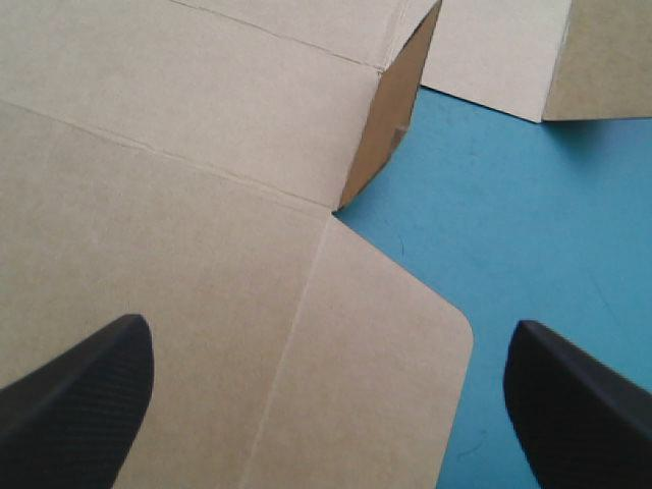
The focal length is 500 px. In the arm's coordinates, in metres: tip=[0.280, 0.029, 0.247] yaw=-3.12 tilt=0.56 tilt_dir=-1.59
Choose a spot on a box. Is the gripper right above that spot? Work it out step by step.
Box: pixel (184, 143)
Where the gripper would land: (318, 334)
Offset right in the picture ≈ -0.084 m
Offset up in the picture ≈ 0.112 m
Picture right, in the arm's axes = (cos(yaw), sin(yaw)) = (cos(-3.12), sin(-3.12)) = (-1.000, -0.022)
Picture up, in the arm's axes = (-sin(yaw), cos(yaw)) = (0.022, -1.000)
Move = offset right × picture right + offset up × picture up = -0.084 × (-1.000, -0.022) + 0.112 × (0.022, -1.000) = (0.086, -0.110) m
Target = tip + move = (0.280, 0.029) + (0.086, -0.110) = (0.366, -0.081) m
Length of the move = √(0.086² + (-0.110)²) = 0.140 m
Lined up (within 0.02 m)? 0.140 ≥ 0.02, so no
